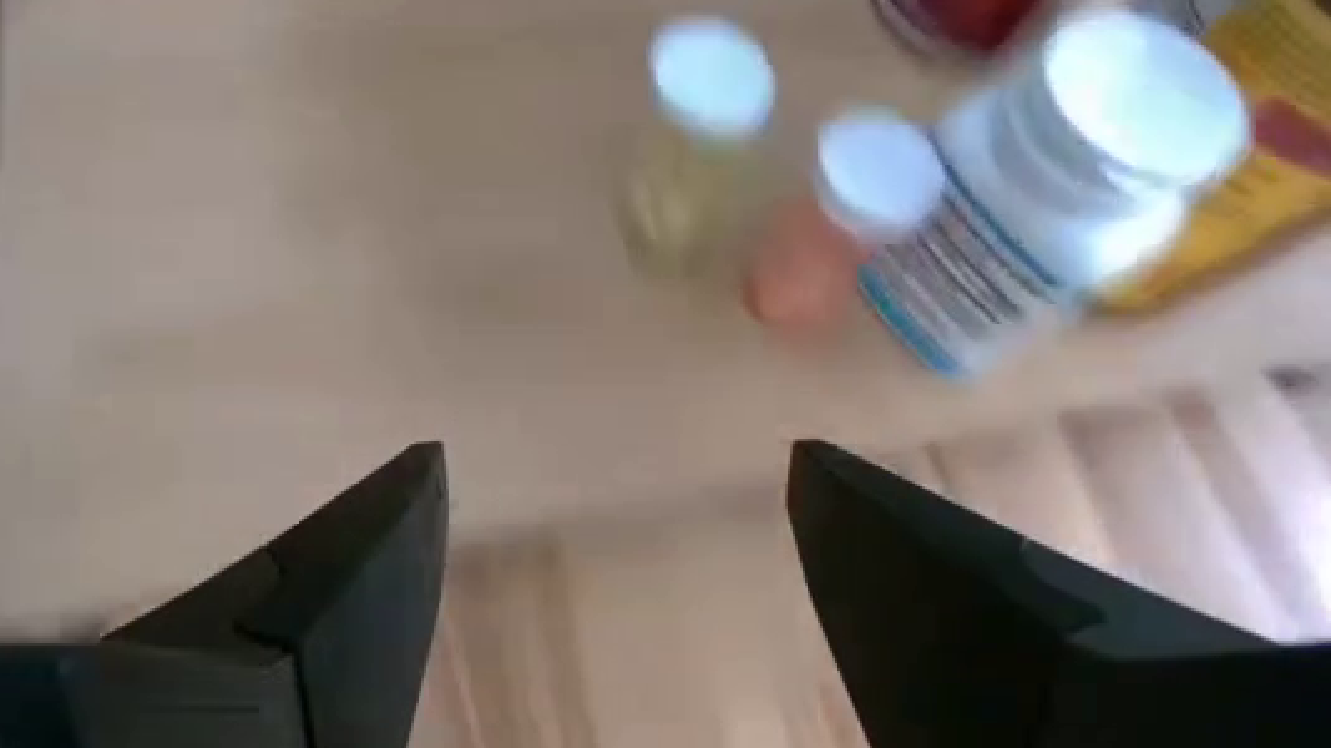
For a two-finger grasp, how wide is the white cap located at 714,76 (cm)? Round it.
3 centimetres
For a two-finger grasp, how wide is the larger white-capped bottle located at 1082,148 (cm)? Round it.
5 centimetres
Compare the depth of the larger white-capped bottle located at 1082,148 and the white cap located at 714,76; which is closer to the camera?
the larger white-capped bottle
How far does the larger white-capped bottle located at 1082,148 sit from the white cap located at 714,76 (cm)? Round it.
7 centimetres
